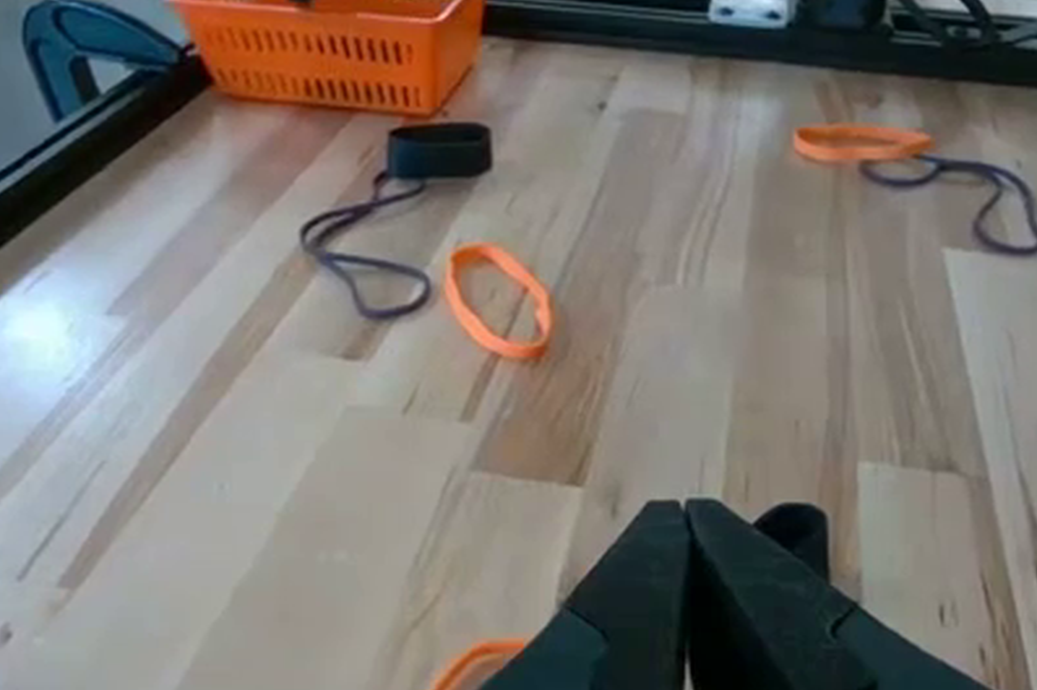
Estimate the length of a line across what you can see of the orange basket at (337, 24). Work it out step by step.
Physical span ~ 16.1 cm
Opposite edges: (176, 10), (477, 40)
Span in the image = sqrt((477 - 176)**2 + (40 - 10)**2) = 302 px
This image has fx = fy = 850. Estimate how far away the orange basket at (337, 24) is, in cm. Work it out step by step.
Depth = focal length * physical span / span in the image = 850 * 16.1 / 302 = 45.3 cm
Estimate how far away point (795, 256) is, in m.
0.376
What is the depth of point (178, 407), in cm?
29.4
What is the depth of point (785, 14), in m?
0.541
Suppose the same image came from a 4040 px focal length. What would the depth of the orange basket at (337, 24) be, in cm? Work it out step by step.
Depth = focal length * physical span / span in the image = 4040 * 16.1 / 302 = 215.4 cm
